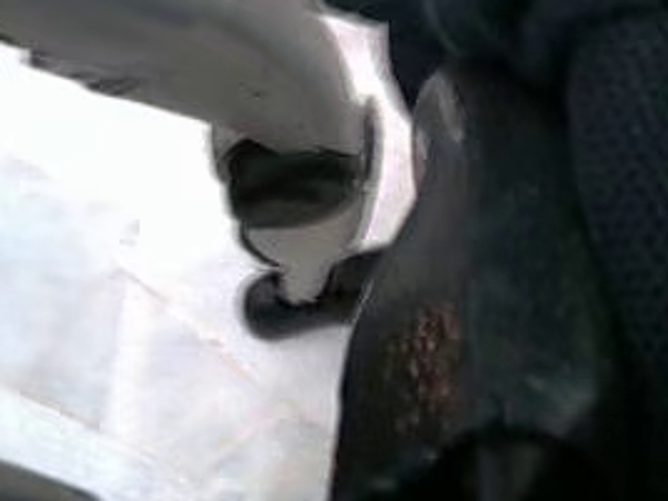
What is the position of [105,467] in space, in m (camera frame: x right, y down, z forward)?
(-0.189, 0.182, 0.923)

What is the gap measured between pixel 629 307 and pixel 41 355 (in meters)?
0.956

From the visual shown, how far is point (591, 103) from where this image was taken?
62 mm

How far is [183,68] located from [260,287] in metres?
0.498

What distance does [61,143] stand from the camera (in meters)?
1.044

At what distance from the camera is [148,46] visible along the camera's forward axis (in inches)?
15.74

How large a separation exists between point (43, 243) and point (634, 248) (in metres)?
0.993

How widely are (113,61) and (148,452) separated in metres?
0.575

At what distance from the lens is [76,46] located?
38.7 centimetres

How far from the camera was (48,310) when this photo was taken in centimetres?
98.4

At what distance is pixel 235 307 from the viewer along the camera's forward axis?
95.0cm

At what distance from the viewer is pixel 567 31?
65mm

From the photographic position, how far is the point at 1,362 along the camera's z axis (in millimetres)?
976

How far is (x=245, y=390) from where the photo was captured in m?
0.922

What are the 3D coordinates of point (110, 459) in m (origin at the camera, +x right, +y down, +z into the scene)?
(-0.185, 0.176, 0.924)

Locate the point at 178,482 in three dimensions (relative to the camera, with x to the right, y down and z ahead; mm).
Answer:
(-127, 193, 906)
